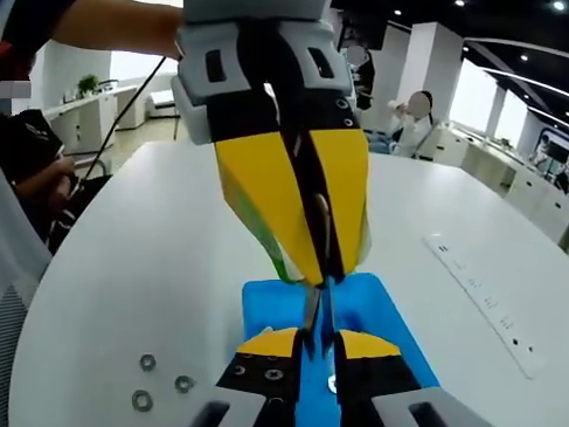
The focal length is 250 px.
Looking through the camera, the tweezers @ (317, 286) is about 69 millimeters away.
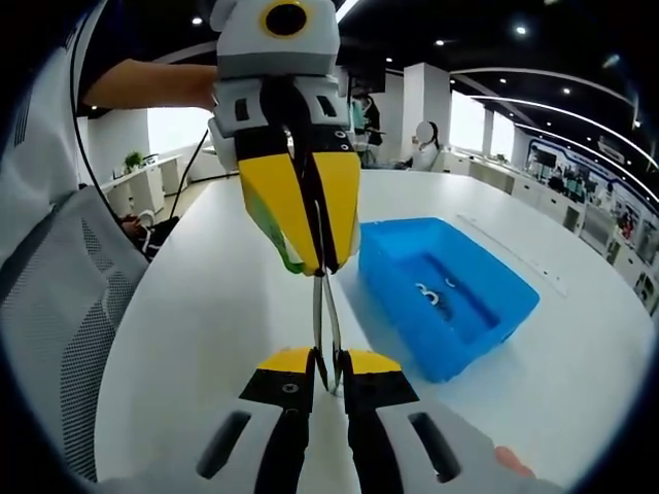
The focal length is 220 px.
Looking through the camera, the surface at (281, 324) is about 175 millimeters away.
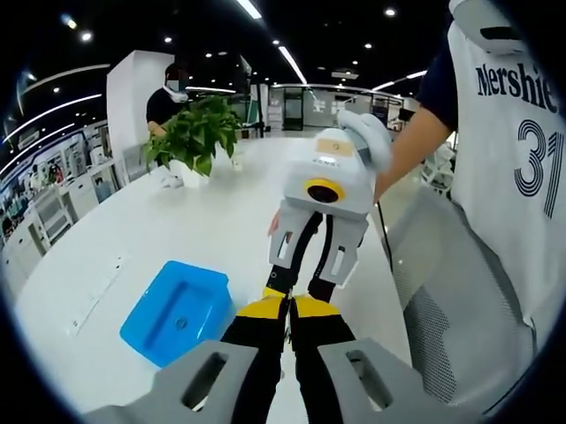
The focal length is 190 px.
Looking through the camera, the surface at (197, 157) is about 565 millimeters away.
